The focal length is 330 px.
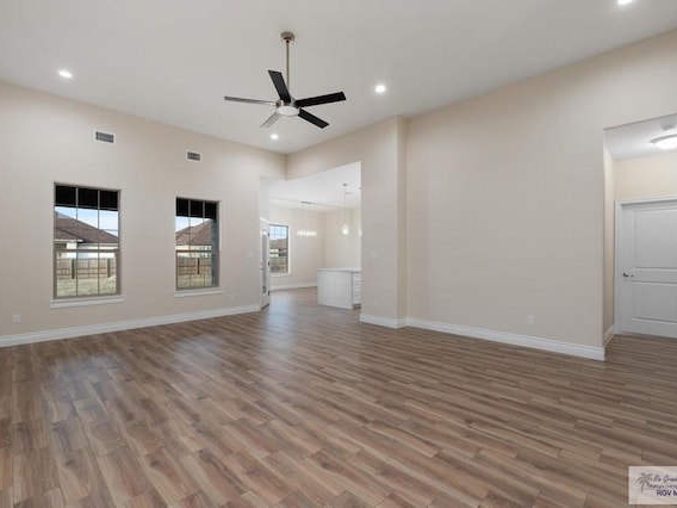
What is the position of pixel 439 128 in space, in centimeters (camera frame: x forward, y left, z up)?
(552, -168, 211)

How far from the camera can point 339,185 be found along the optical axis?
8836mm

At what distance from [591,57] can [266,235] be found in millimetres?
6761

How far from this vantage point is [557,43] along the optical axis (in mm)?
3773

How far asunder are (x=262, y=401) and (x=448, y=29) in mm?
4198

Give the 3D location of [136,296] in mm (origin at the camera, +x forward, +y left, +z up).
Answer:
(5758, 3556, -744)

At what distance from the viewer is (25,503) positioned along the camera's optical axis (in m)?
1.68

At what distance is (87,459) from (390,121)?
5830 millimetres

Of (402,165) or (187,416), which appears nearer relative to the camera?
(187,416)

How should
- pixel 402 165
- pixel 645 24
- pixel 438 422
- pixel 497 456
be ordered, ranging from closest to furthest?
pixel 497 456 < pixel 438 422 < pixel 645 24 < pixel 402 165

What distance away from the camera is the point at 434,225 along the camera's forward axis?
5575 mm

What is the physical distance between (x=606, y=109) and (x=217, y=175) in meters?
6.39

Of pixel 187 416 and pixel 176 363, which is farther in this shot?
pixel 176 363

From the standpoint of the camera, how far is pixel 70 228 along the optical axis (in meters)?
5.28

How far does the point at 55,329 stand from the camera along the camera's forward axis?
16.3 feet

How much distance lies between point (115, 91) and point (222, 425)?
5.03m

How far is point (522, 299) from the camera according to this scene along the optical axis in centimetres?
461

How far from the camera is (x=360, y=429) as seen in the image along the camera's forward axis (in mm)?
2406

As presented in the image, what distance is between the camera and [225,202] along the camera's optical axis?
22.8 ft

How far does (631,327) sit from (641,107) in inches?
134

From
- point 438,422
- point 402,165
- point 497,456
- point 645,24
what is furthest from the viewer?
point 402,165

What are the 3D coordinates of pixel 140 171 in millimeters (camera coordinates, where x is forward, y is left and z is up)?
(5825, 3533, 1475)
